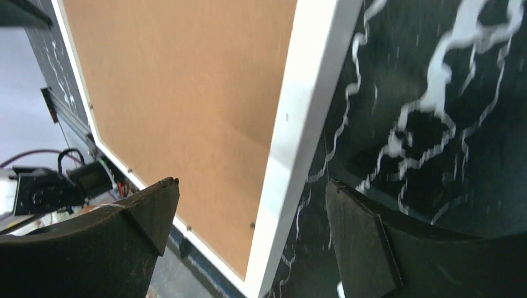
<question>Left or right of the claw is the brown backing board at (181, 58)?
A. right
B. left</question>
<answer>B</answer>
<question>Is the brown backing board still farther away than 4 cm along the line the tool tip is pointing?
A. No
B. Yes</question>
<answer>B</answer>
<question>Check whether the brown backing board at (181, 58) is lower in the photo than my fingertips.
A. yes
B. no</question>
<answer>B</answer>
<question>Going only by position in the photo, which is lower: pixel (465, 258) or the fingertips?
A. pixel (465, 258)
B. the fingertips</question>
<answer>A</answer>
